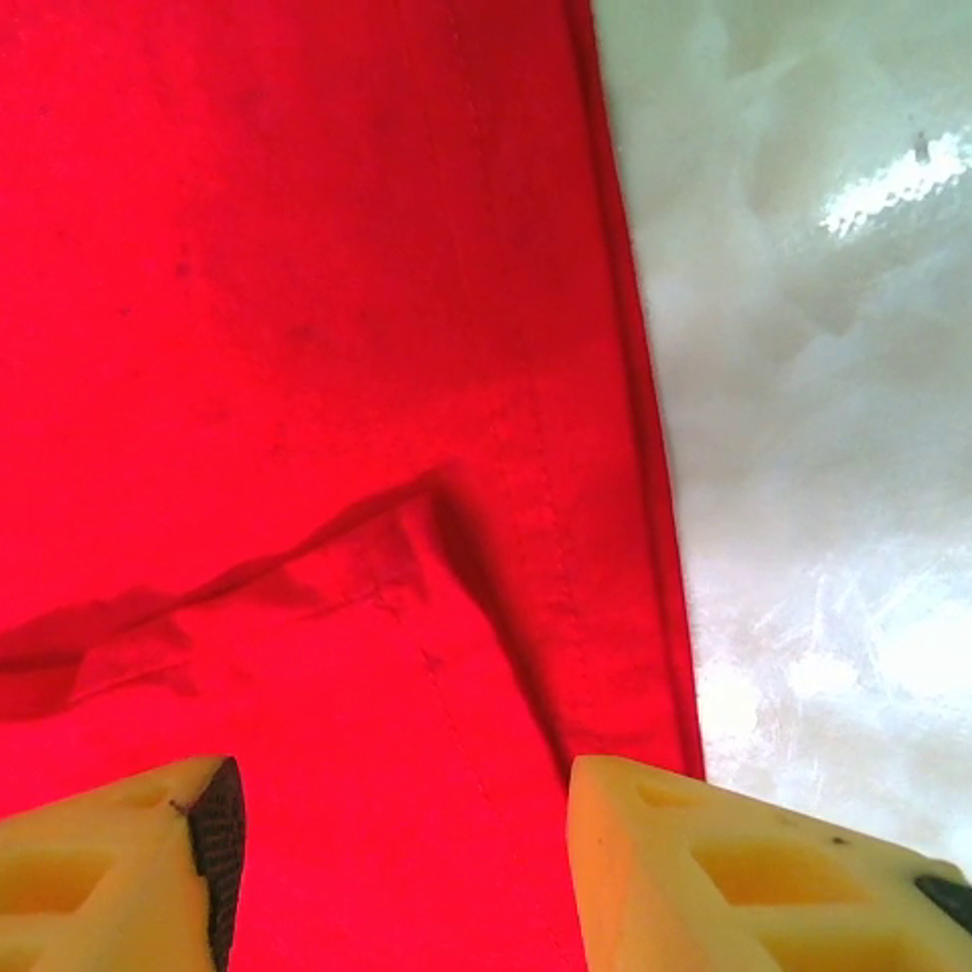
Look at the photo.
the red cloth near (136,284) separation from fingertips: 8.9 cm
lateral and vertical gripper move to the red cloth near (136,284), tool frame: 4.3 cm left, 4.7 cm up
